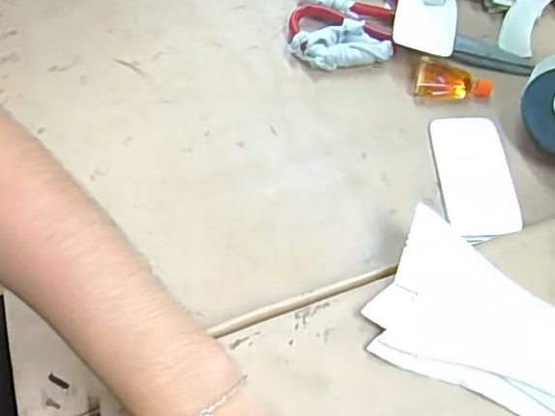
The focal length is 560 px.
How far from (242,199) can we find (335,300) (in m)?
0.115

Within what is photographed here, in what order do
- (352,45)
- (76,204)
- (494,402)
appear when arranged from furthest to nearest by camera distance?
(352,45)
(494,402)
(76,204)

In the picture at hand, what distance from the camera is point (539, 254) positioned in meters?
0.370

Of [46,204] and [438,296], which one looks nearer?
[46,204]

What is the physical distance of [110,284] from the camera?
26.9cm

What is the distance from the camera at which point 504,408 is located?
318 millimetres

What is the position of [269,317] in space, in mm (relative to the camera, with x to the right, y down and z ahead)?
(-5, 69, 355)

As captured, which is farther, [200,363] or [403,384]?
[403,384]

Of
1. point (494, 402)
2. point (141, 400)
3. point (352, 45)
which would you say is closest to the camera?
point (141, 400)

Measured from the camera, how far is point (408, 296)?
346 millimetres

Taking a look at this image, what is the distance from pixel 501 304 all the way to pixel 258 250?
16.6cm

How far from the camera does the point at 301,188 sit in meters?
0.432

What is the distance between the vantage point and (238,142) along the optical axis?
450 mm

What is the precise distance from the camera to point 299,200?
427 mm

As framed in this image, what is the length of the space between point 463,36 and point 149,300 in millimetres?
391

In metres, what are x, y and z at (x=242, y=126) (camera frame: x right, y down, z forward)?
(-0.029, -0.066, 0.458)

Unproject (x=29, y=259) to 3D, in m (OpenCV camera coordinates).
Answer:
(-0.118, 0.025, 0.269)

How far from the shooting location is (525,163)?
439 mm

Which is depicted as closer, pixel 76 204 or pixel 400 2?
pixel 76 204

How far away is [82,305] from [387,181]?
25.3 centimetres

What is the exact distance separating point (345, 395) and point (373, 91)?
257mm

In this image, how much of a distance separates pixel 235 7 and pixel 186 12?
46 mm

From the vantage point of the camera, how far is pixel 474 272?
35.6cm
